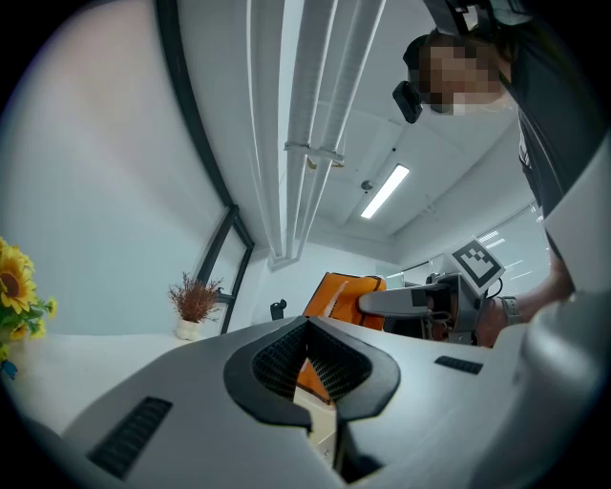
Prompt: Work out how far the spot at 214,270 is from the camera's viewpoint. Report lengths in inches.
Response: approx. 51.4 in

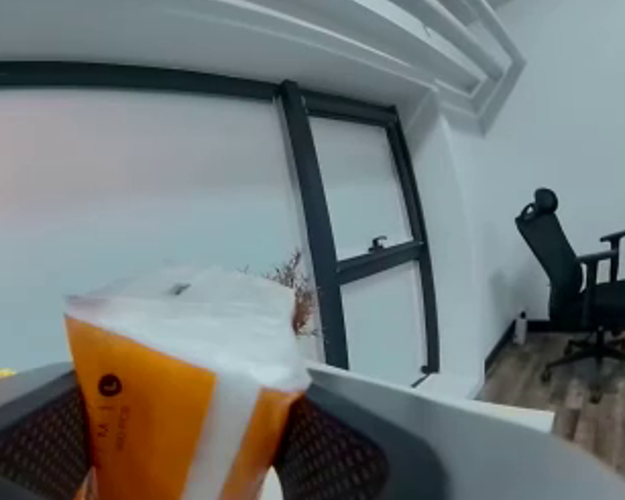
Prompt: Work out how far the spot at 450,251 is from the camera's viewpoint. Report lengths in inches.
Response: approx. 74.2 in

